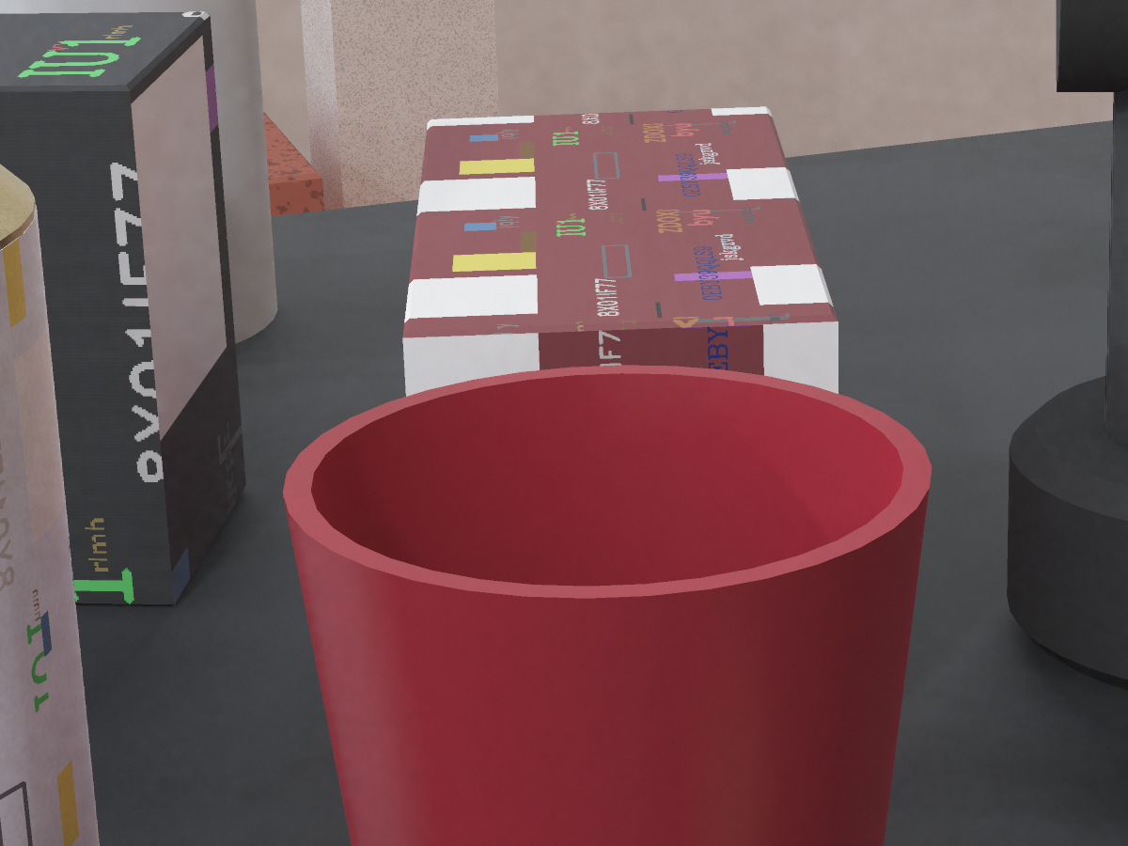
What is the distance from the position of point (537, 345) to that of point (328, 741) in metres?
0.079

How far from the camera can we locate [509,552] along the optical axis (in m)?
0.358

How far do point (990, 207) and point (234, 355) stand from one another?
0.248m

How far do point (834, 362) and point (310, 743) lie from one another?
10.6 cm

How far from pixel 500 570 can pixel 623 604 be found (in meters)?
0.066

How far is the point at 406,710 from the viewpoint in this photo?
30.7 cm

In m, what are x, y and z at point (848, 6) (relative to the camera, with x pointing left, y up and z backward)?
(-0.357, 0.524, -3.780)

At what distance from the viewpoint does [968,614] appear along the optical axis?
515mm

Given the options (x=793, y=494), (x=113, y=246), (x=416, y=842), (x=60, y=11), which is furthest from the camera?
(x=60, y=11)

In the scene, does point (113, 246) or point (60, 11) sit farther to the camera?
point (60, 11)

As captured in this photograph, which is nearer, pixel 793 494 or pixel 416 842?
pixel 416 842

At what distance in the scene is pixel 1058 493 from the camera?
0.481 m

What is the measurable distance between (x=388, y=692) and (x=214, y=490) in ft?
0.838

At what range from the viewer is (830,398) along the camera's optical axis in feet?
1.130

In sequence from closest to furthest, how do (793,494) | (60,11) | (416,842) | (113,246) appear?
(416,842), (793,494), (113,246), (60,11)

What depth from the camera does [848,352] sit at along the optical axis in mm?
648

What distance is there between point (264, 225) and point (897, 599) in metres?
0.382

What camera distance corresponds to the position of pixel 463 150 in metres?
0.536

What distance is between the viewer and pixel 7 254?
32.9 centimetres

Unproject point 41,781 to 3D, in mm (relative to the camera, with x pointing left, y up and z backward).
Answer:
(60, -41, -347)

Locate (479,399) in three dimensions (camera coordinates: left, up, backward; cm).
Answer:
(1.0, 0.3, -35.2)

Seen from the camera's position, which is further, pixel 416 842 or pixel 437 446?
pixel 437 446

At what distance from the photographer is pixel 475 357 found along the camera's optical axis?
0.441 m
